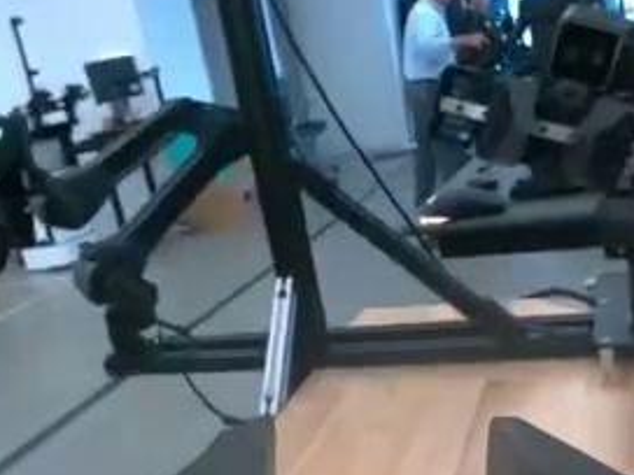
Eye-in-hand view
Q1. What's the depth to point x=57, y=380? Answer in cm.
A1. Around 351.0 cm

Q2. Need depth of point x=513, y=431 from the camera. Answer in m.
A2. Around 0.097 m

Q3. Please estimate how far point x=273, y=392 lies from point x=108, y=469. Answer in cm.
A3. Around 200.1 cm

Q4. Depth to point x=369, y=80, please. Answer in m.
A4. Around 5.500 m

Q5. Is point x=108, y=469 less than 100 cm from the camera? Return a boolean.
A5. False

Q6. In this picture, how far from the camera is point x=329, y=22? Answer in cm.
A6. Around 544.5 cm

